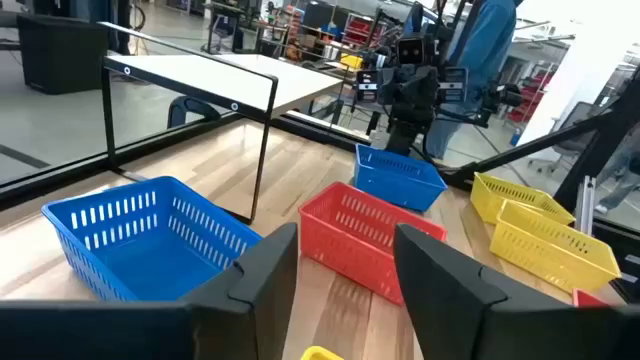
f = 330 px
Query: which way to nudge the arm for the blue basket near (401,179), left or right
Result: right
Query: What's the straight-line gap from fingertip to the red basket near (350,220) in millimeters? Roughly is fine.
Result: 329 mm
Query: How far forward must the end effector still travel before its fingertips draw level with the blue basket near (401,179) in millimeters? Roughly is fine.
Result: 402 mm
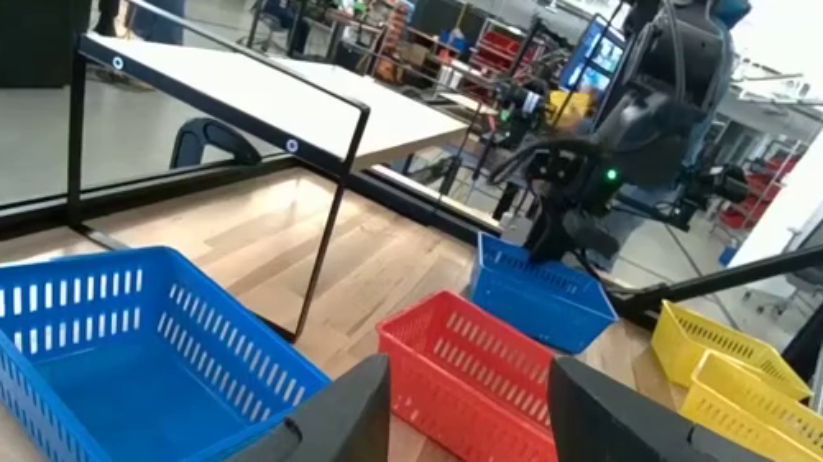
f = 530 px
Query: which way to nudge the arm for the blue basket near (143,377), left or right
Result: left
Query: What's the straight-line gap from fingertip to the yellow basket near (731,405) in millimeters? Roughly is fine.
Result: 446 mm
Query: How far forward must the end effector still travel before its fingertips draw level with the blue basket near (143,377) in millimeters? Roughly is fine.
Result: 174 mm
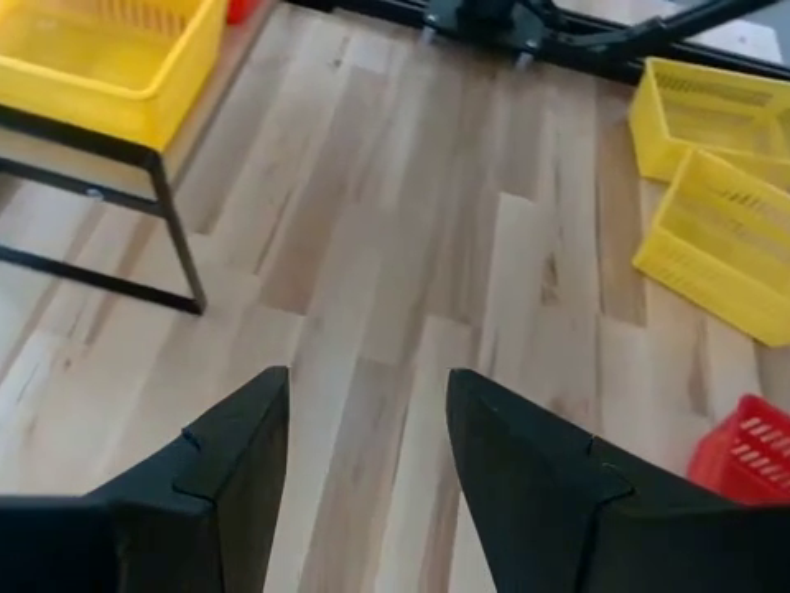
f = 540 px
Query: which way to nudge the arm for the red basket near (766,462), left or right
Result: right
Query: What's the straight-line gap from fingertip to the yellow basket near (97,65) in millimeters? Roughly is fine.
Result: 269 mm
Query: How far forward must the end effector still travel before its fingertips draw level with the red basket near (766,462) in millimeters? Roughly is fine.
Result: 208 mm
